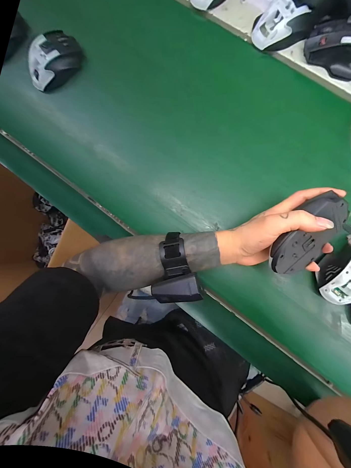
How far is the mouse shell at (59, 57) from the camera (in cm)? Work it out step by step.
Edges: (52, 30), (52, 92)
Physical size ≈ 12.2 cm
Size in pixels = 92 - 30 = 62 px
Focal length ≈ 180 px
Distance from the camera = focal length × physical size / size in pixels = 180 × 12.2 / 62 = 35.4 cm
